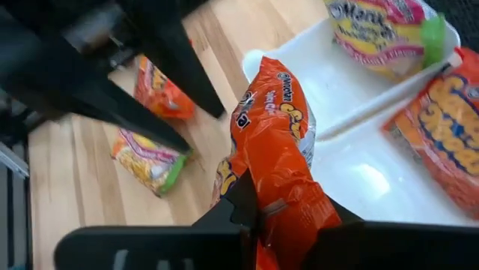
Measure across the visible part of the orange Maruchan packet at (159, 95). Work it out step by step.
Real size ≈ 11.5 cm
Endpoints: (138, 75), (184, 119)
Size in pixels = √((184 − 138)² + (119 − 75)²) = 64 px
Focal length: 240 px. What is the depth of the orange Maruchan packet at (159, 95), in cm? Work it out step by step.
Depth = focal length × real size / size in pixels = 240 × 11.5 / 64 = 43.1 cm
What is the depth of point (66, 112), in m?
0.130
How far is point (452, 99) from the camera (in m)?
0.211
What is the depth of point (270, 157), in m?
0.093
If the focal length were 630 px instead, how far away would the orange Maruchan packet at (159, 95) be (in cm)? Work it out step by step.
Depth = focal length × real size / size in pixels = 630 × 11.5 / 64 = 113.2 cm
